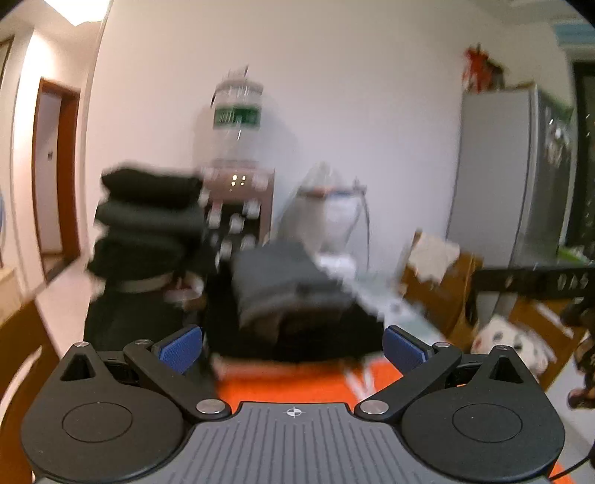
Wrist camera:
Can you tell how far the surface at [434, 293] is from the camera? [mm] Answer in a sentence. Along the camera's viewing axis, the surface at [434, 293] is 1206 millimeters out.
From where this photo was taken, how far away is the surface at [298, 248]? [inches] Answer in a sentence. From the lens, the surface at [298, 248] is about 23.6 inches away.
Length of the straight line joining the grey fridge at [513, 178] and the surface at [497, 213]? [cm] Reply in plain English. Straight-line distance, the grey fridge at [513, 178] to the surface at [497, 213]: 19.8 centimeters.
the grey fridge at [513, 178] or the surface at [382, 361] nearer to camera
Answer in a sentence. Depth-wise, of the grey fridge at [513, 178] and the surface at [382, 361], the nearer is the surface at [382, 361].
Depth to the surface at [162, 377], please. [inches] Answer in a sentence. In this image, the depth of the surface at [162, 377] is roughly 2.8 inches.
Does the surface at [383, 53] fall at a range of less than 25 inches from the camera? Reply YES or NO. NO
